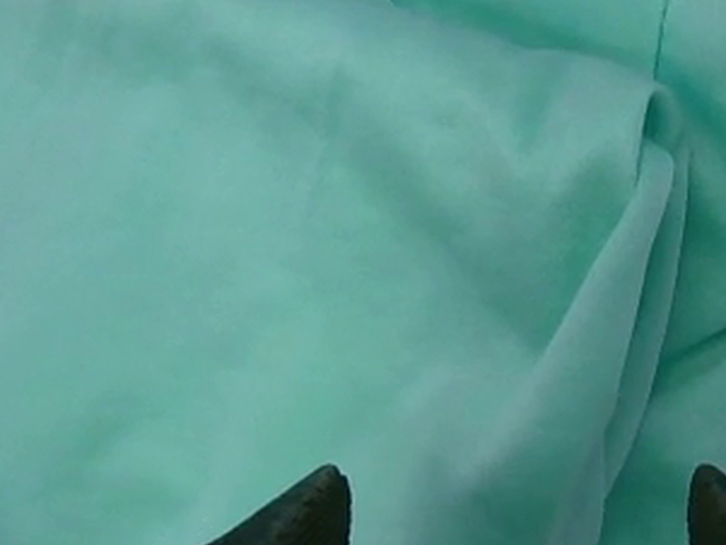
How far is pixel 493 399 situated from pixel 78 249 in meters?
0.107

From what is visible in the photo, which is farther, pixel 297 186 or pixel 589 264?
pixel 297 186

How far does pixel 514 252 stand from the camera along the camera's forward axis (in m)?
0.164

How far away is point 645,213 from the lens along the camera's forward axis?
0.147 meters

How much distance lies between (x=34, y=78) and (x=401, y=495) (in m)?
0.135

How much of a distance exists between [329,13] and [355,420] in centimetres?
8.2

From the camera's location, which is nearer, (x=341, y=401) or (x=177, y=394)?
(x=341, y=401)

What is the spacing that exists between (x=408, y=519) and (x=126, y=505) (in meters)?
0.079

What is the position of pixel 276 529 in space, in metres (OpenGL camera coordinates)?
(-0.010, -0.031, -0.115)

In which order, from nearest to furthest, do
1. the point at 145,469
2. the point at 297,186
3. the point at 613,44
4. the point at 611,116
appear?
the point at 611,116 → the point at 613,44 → the point at 297,186 → the point at 145,469

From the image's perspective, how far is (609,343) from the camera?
0.502 ft

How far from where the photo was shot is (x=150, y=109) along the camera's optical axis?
0.224m

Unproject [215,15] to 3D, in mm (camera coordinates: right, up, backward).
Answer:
(-30, 54, -215)

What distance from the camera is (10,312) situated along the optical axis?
9.30 inches

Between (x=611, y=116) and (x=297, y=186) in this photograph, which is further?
(x=297, y=186)

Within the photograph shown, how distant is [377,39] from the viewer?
18.8cm

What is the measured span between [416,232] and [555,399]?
45 millimetres

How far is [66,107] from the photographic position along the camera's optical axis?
0.238m

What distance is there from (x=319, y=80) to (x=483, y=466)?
8.4cm

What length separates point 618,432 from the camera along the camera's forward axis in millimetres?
172

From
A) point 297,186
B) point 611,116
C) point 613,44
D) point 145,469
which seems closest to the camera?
point 611,116

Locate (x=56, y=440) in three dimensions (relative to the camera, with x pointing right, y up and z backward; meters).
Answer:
(-0.070, -0.039, -0.230)

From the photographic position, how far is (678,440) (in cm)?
18.8
